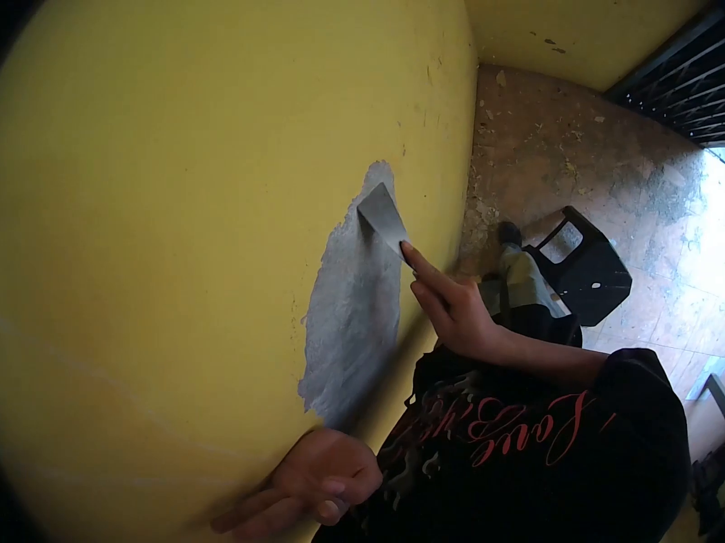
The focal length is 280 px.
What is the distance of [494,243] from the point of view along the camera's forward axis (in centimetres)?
124.7

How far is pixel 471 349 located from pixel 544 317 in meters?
0.240

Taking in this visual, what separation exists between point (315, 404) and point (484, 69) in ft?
4.714

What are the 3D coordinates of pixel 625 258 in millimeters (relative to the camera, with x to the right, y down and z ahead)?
(1337, -60, 937)

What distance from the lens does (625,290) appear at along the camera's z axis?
2.128 ft

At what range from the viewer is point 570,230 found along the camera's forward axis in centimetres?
104.4

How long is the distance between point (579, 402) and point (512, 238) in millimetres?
1163

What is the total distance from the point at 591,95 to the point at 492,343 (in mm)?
1368

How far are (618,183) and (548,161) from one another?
15.83 inches

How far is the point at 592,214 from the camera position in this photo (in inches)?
38.32

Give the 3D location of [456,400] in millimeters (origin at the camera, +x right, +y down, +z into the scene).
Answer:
(114, 161, 302)

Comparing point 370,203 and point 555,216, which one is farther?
point 555,216

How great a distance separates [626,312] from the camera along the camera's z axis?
99.8 cm

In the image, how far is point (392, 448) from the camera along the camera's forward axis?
318 mm

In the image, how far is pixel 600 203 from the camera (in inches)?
36.73

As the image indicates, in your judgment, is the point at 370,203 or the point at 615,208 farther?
the point at 615,208

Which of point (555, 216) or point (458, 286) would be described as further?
point (555, 216)

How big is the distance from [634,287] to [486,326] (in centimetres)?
144.5

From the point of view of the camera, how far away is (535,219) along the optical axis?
1125 millimetres

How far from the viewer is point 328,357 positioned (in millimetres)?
259

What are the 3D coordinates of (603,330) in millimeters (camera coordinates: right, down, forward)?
(1339, 343, 1095)
